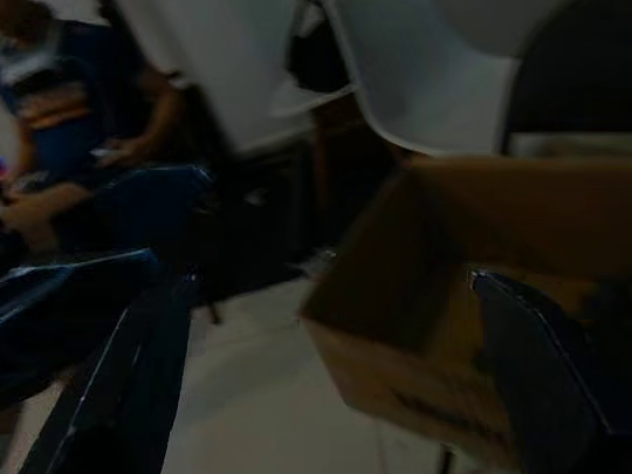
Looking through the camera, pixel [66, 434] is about 62 millimeters away.
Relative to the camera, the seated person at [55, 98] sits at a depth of 1256 millimeters.
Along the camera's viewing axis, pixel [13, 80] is 1239 millimeters out.
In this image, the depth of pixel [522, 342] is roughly 91 millimeters.
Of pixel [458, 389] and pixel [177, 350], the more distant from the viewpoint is pixel [458, 389].
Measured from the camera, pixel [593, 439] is 68 millimeters away.
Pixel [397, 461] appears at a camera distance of 856 millimeters.
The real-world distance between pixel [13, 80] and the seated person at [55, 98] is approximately 120 millimeters.
